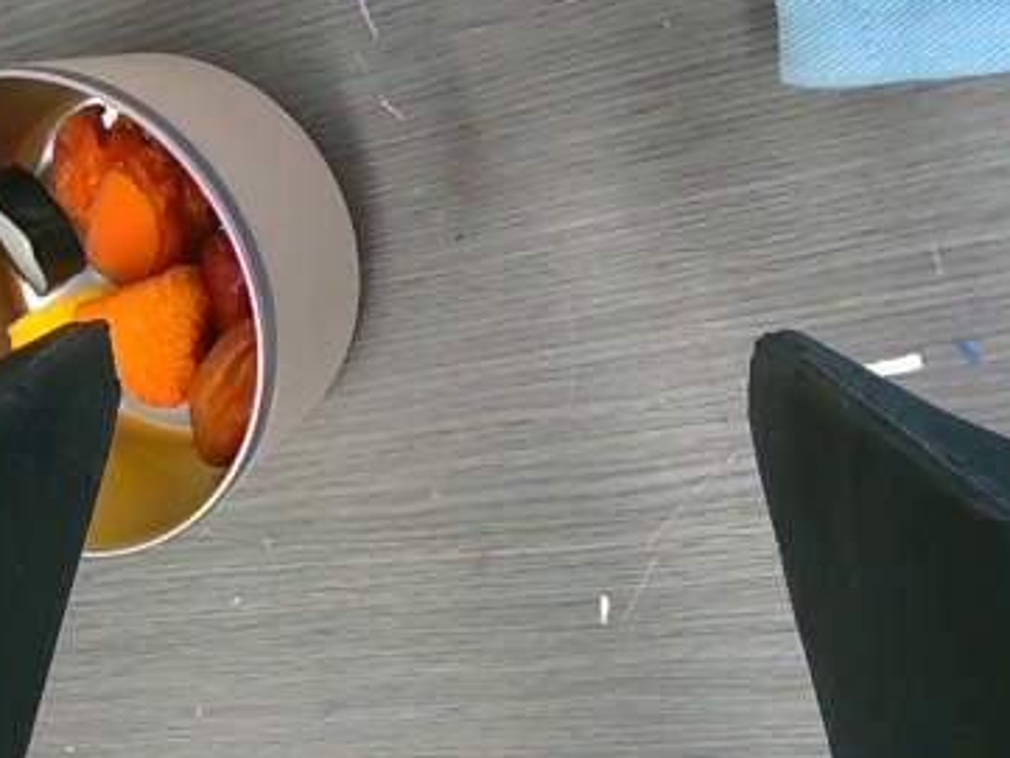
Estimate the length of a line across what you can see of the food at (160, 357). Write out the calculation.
Real span ≈ 3.1 cm
Edges: (134, 285), (176, 401)
Span in the image = √((176 − 134)² + (401 − 285)²) = 123 px
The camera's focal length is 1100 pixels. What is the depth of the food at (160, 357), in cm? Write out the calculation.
Distance from the camera = focal length × real span / span in the image = 1100 × 3.1 / 123 = 27.7 cm
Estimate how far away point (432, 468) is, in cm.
29.8
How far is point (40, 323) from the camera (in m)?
0.28
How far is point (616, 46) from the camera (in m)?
0.26
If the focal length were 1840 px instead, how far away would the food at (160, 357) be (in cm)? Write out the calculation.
Distance from the camera = focal length × real span / span in the image = 1840 × 3.1 / 123 = 46.4 cm
